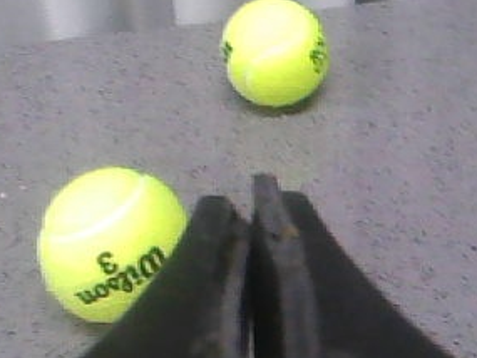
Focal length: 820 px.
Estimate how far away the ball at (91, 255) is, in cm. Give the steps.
Actual size ~ 6.6 cm
Opposite edges: (60, 303), (145, 175)
Size in the image = sqrt((145 - 60)**2 + (303 - 175)**2) = 154 px
Depth = focal length * actual size / size in the image = 820 * 6.6 / 154 = 35.1 cm
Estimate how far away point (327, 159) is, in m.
0.48
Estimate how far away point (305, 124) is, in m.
0.51
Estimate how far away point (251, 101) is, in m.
0.51
